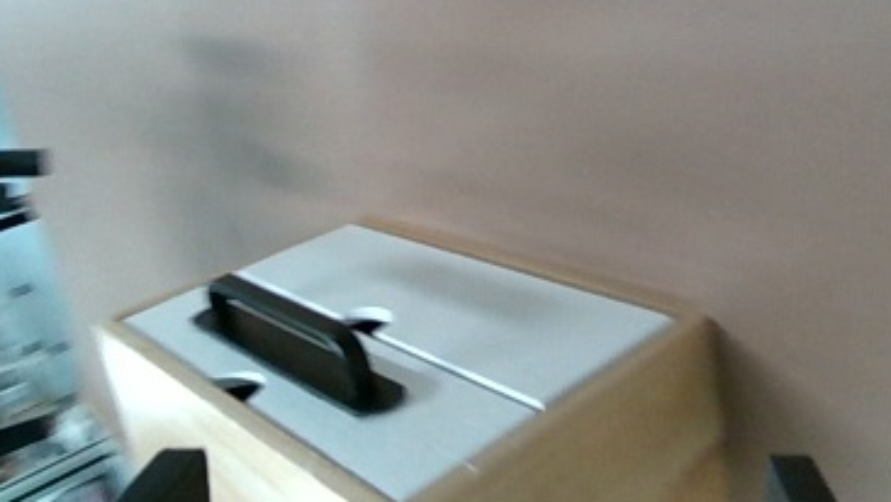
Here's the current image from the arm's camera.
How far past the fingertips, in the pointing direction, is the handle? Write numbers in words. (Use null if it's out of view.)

thirty-two centimetres

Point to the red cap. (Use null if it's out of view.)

null

